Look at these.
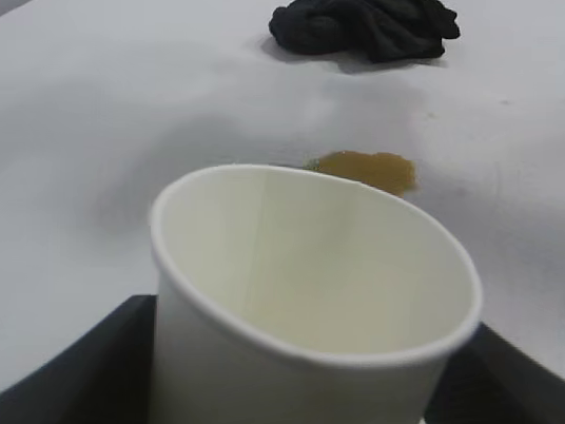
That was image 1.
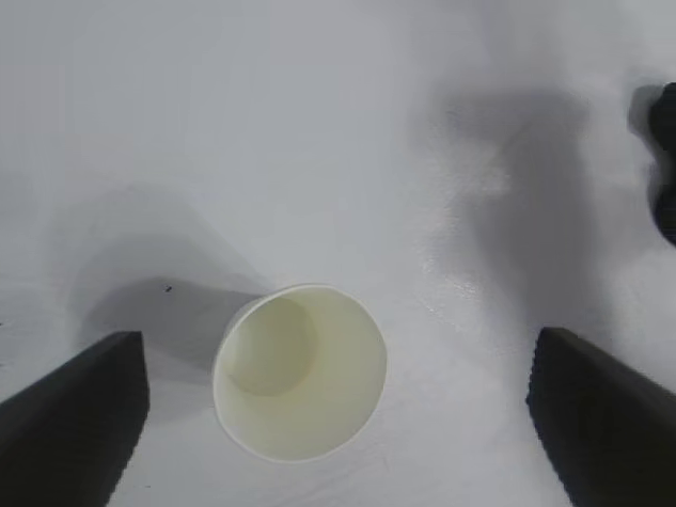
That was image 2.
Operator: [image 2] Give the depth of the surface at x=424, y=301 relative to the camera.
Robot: 32.6 cm
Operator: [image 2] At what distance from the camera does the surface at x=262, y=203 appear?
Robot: 29.7 cm
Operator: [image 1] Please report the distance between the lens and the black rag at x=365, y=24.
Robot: 34.9 cm
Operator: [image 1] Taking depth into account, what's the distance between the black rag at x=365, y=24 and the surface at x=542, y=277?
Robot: 20.0 cm
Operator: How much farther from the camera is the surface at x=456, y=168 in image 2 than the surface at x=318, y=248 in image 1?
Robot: 20.6 cm
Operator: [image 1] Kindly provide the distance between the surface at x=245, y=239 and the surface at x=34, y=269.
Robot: 13.0 cm
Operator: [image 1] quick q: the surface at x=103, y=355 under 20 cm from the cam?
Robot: yes
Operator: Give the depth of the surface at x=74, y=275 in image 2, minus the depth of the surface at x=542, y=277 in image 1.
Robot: 4.1 cm
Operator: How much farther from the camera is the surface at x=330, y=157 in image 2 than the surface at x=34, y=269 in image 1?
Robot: 9.1 cm
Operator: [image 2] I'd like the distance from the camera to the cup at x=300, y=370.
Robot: 29.9 cm
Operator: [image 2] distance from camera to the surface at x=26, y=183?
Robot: 26.2 cm
